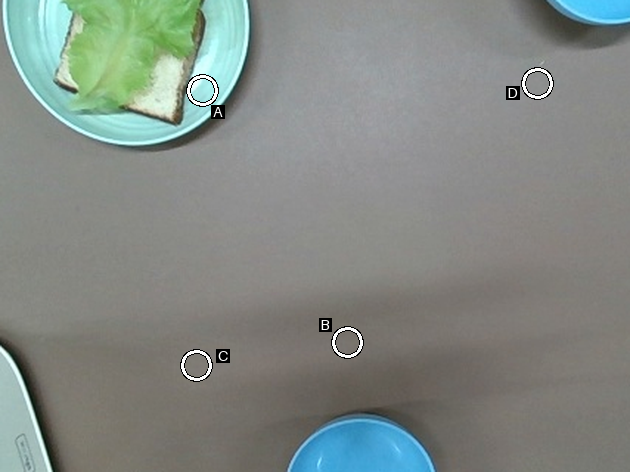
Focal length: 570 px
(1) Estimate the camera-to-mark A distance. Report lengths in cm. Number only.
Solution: 50.5
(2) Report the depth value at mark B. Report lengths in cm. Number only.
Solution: 52.4
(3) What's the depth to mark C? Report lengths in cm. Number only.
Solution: 53.8
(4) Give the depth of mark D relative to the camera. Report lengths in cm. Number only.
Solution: 48.5
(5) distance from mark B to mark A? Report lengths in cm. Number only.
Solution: 25.5
